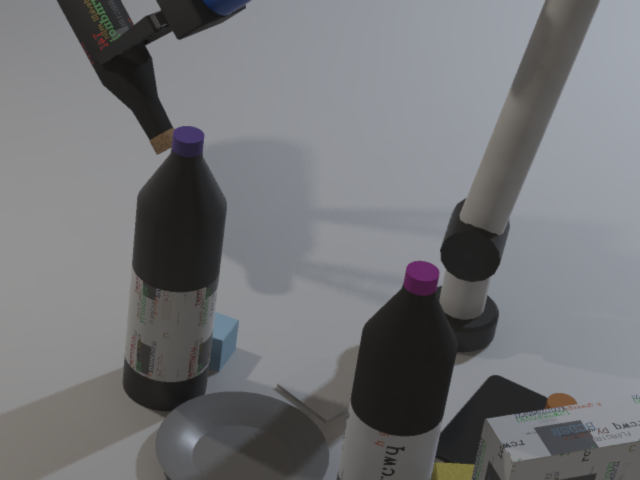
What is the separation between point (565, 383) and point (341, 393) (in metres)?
0.253

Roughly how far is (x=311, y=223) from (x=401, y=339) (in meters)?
0.587

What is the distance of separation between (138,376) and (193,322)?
9.3 centimetres

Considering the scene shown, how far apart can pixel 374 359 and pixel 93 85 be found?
875 millimetres

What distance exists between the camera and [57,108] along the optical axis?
240.8 centimetres

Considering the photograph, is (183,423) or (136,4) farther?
(136,4)

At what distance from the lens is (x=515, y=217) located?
2.335 metres

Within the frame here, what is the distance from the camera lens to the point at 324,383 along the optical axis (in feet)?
6.661

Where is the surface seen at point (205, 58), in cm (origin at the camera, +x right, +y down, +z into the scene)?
(-15.2, -24.1, 255.0)

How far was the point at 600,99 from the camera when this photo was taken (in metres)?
2.589

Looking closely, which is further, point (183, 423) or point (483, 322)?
point (483, 322)

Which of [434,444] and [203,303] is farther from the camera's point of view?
[203,303]

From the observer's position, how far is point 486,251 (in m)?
2.030

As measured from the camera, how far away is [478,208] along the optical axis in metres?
2.018

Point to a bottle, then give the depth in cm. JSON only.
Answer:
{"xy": [400, 384], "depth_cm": 171.4}

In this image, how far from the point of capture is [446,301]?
209.8cm

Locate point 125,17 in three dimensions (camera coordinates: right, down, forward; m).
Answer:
(-0.205, -0.234, 2.025)

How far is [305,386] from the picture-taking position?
2.023 meters
